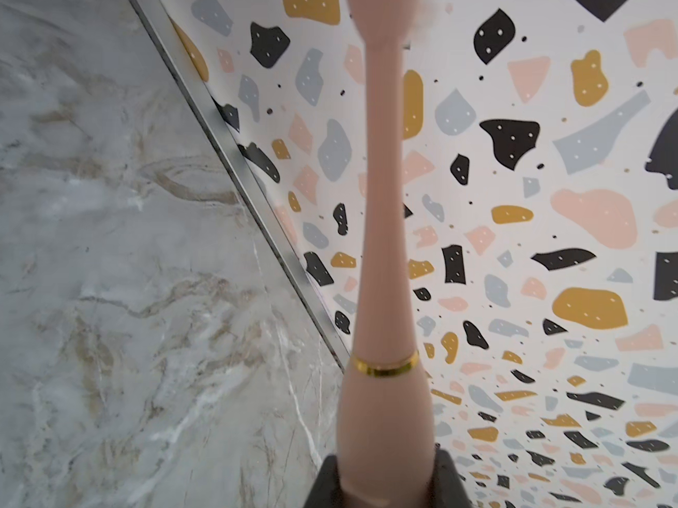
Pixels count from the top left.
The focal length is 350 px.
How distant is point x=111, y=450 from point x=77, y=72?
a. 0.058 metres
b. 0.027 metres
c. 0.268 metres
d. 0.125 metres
c
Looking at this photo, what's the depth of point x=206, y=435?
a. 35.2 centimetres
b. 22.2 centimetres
a
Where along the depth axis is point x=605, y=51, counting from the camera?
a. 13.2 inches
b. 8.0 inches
b
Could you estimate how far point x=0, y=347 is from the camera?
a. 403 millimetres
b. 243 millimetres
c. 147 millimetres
b
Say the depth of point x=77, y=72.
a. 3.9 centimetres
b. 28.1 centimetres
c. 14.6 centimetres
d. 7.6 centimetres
b
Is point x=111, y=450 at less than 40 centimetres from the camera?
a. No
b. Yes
b
